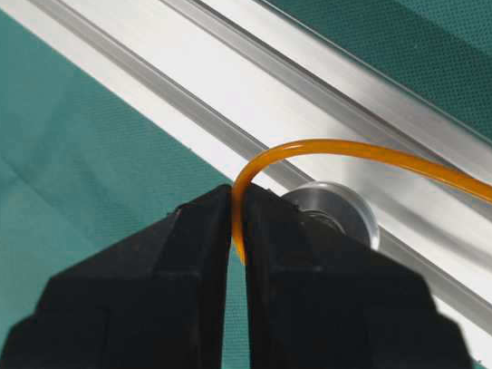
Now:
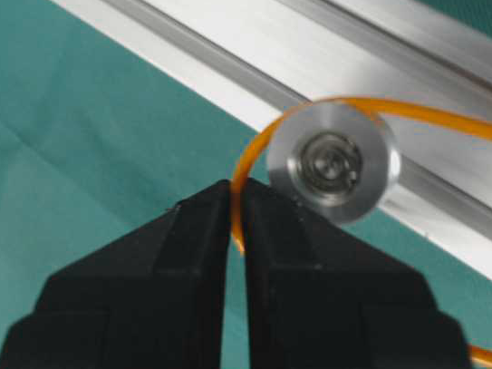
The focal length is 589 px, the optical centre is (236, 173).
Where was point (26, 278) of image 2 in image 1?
[13, 307]
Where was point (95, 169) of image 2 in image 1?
[86, 207]
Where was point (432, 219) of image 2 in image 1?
hidden
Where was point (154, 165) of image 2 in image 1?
[141, 208]
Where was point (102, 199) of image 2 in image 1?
[91, 237]
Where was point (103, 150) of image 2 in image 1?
[95, 190]
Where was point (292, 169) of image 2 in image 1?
hidden
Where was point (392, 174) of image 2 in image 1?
hidden
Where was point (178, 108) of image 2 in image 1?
[167, 156]
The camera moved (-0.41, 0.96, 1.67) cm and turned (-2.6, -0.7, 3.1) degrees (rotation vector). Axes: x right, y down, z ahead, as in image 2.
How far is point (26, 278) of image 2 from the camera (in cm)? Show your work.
Same point in image 1: (13, 307)
Lens distortion: small
Corrected for the turn = (13, 307) rotated by (2.6, 0.7, -3.1) degrees = (30, 290)
Disparity in y = 290 - 278 = 12 px
Pixels from centre = 290 - 173 = 117 px
Depth = (focal length × move down - pixels from centre × move ahead) / disparity = (589 × 0.96 - 117 × 1.67) / 12 = (565.44 - 195.39) / 12 = 370.05 / 12 = 30.8 cm
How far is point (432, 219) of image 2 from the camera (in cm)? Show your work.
Same point in image 1: hidden, so can't triangulate
Depth ≈ 18.3 cm
